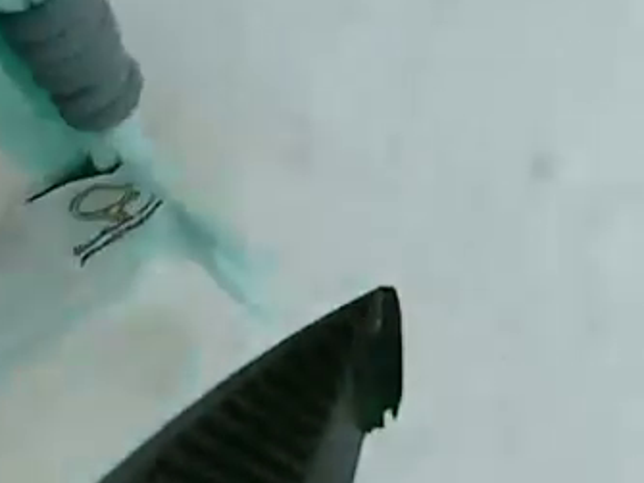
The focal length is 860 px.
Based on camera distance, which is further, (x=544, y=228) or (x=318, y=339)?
(x=544, y=228)

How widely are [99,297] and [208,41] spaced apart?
0.282 feet

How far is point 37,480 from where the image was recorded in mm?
273

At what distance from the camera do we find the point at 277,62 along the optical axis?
0.281 metres

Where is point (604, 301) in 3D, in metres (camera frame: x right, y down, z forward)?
(0.091, 0.020, 0.272)

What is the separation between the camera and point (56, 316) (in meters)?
0.276

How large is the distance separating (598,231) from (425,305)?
2.42 inches

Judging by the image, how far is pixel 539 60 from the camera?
27.7 cm

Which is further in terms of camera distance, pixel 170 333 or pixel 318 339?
pixel 170 333

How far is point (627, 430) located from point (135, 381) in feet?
0.499

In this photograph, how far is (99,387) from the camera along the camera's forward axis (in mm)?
275

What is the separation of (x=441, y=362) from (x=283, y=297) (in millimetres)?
53

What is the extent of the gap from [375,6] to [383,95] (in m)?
0.030

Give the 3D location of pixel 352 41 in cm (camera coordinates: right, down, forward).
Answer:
(1.0, -6.5, 28.0)

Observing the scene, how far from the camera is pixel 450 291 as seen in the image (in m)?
0.274

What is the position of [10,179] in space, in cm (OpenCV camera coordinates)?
(-9.3, -1.9, 28.0)

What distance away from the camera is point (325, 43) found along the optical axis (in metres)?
0.281

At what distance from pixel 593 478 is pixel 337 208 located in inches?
4.60

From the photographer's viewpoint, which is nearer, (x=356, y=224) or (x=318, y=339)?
(x=318, y=339)

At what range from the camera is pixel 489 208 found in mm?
275

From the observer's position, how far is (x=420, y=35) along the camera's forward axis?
0.280m
